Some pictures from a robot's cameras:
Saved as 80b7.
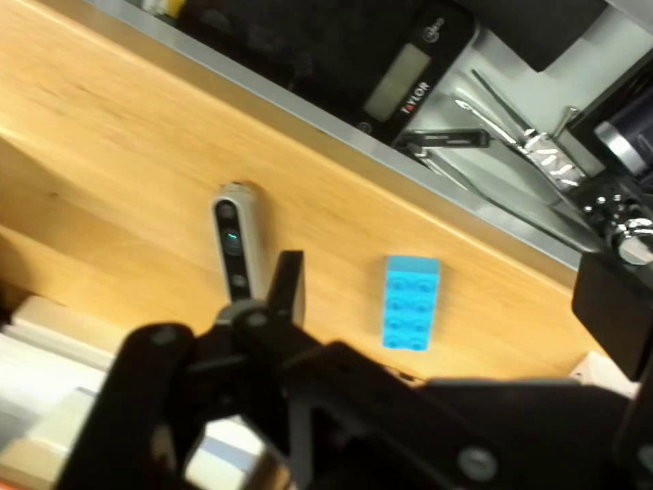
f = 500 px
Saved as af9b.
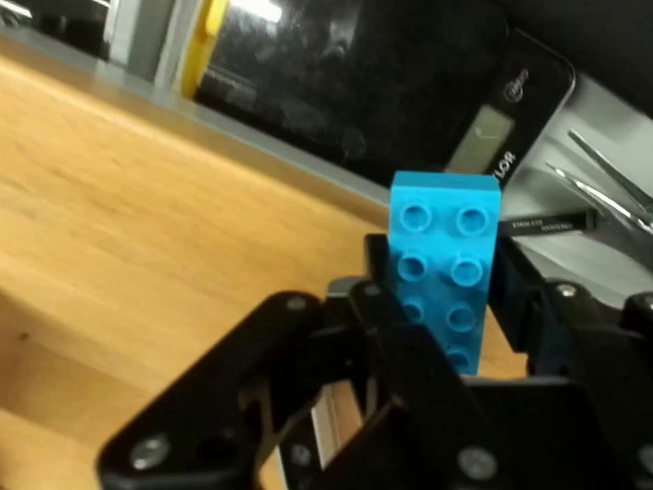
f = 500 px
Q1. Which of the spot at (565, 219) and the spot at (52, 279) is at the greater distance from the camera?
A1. The spot at (565, 219).

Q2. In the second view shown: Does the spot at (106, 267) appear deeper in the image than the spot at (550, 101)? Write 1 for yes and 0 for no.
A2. 0

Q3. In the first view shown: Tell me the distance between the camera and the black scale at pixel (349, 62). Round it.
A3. ~40 centimetres.

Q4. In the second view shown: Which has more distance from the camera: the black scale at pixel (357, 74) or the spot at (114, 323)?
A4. The black scale at pixel (357, 74).

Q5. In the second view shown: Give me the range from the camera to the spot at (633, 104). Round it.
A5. ~29 centimetres.

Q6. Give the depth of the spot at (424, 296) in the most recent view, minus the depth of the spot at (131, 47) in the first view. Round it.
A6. -15 centimetres.

